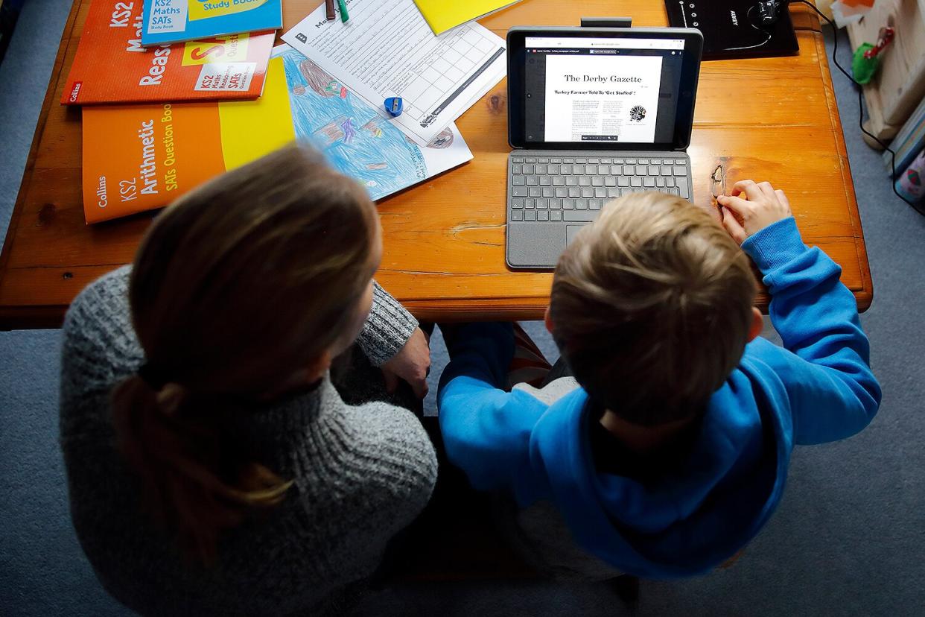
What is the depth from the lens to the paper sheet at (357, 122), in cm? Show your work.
Edges: (275, 56), (468, 146)
Physical span across the line of sight ≈ 31.7 cm
Span in pixels = √((468 − 275)² + (146 − 56)²) = 213 px
Focal length ≈ 710 px
Depth = focal length × physical span ÷ span in pixels = 710 × 31.7 ÷ 213 = 105.7 cm
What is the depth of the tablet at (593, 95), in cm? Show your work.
Edges: (506, 85), (697, 85)
Physical span across the line of sight ≈ 26.4 cm
Span in pixels = 697 − 506 = 191 px
Depth = focal length × physical span ÷ span in pixels = 710 × 26.4 ÷ 191 = 98.1 cm
